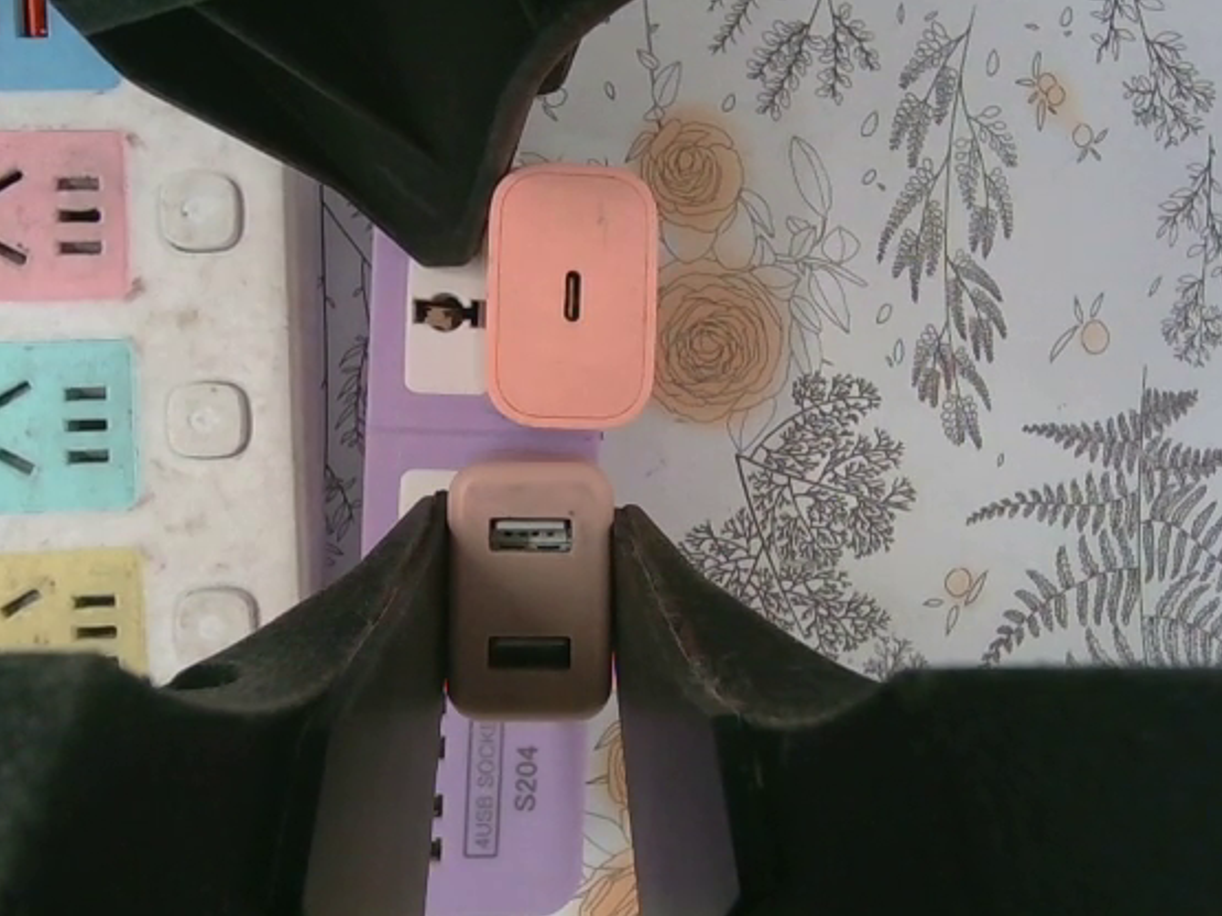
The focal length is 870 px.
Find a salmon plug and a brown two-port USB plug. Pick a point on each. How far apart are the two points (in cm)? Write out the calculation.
Salmon plug: pixel (571, 298), depth ~ 13.8 cm
Brown two-port USB plug: pixel (529, 595), depth ~ 13.1 cm
Difference in the image plane ~ 4.6 cm
Depth difference = 13.8 - 13.1 = 0.7 cm
Total distance = sqrt(difference in the image plane**2 + depth difference**2) = sqrt(4.6**2 + 0.7**2) = 4.7 cm
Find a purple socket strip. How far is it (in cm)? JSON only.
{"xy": [520, 837], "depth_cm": 18.2}
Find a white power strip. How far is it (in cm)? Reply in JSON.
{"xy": [142, 404], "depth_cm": 17.3}
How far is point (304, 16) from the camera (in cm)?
11.3
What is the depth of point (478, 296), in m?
0.17
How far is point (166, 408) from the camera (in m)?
0.17
